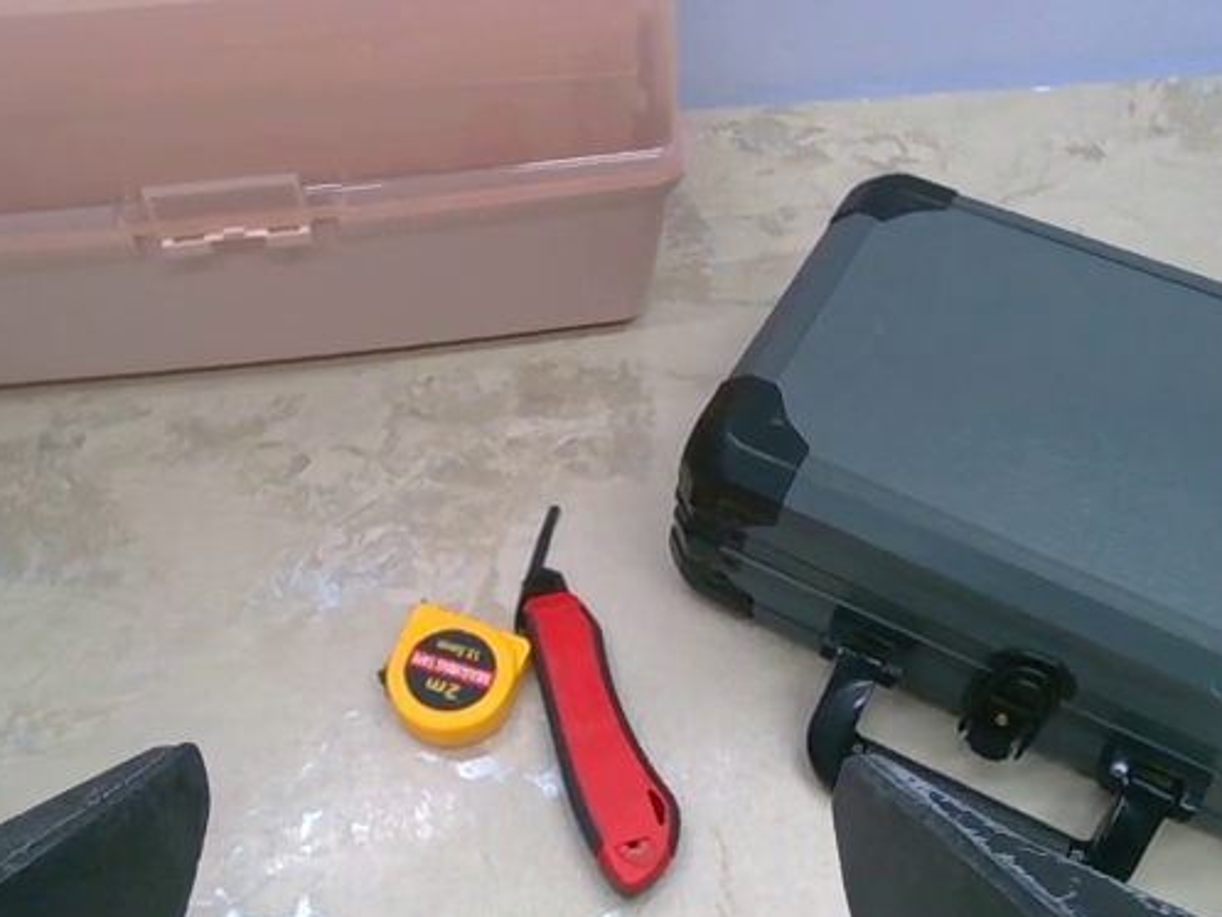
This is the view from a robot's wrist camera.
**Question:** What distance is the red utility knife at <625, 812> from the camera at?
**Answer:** Approx. 17.0 in.

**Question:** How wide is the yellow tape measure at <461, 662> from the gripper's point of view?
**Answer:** Approx. 2.2 in.

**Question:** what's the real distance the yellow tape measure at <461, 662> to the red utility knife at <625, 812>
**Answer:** Approx. 3.9 in.

